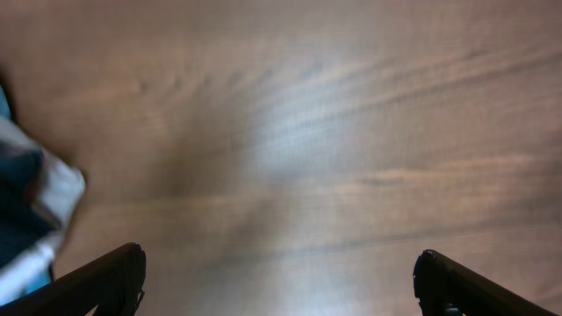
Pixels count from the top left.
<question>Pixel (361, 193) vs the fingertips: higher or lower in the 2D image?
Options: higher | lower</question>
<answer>higher</answer>
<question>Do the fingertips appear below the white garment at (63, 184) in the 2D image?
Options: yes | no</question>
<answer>yes</answer>
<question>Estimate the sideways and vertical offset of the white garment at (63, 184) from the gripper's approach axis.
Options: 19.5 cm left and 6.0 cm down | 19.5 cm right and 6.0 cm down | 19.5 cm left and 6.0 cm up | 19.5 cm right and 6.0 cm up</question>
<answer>19.5 cm left and 6.0 cm down</answer>
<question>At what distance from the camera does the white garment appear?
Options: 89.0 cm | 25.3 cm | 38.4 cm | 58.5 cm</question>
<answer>25.3 cm</answer>
